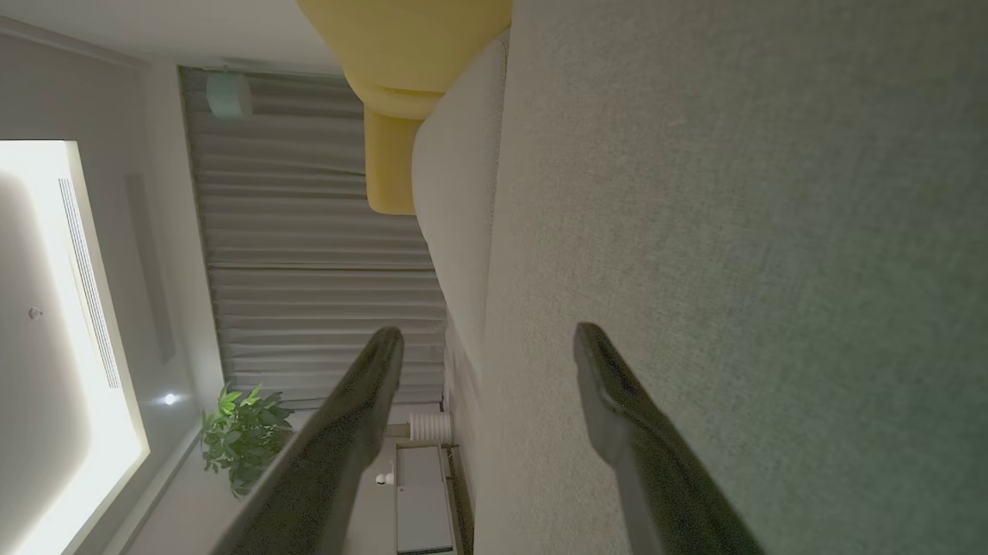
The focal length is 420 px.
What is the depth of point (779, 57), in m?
0.107
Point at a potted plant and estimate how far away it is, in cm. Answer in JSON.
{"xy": [246, 430], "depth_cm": 322.1}
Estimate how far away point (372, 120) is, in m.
2.640
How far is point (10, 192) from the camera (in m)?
2.115
